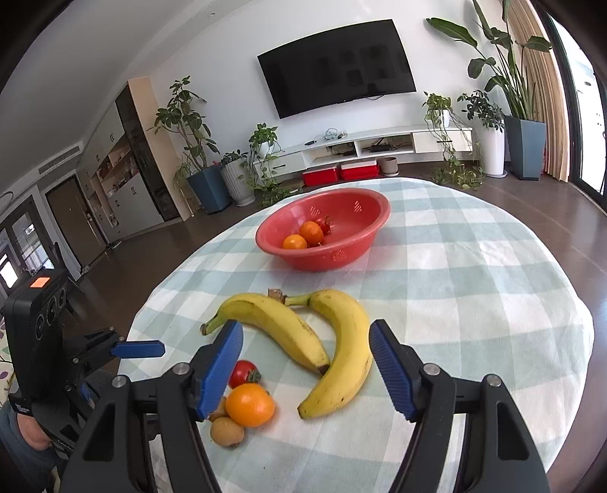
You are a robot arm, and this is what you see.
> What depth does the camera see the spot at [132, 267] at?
Depth: 2.249 meters.
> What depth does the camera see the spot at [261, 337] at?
Depth: 0.245 meters.
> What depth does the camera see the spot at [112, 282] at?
Depth: 2.155 meters.
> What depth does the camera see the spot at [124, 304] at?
Depth: 1.593 meters.
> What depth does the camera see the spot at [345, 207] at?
Depth: 0.383 meters.
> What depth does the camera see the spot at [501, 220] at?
Depth: 0.269 meters.
